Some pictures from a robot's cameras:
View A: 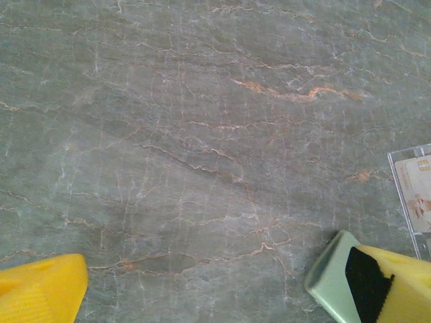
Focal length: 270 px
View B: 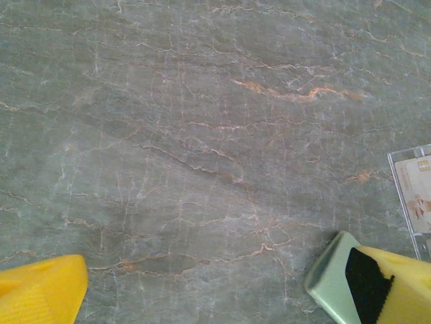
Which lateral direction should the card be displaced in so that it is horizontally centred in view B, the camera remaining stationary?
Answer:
Left
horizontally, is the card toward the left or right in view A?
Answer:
Right
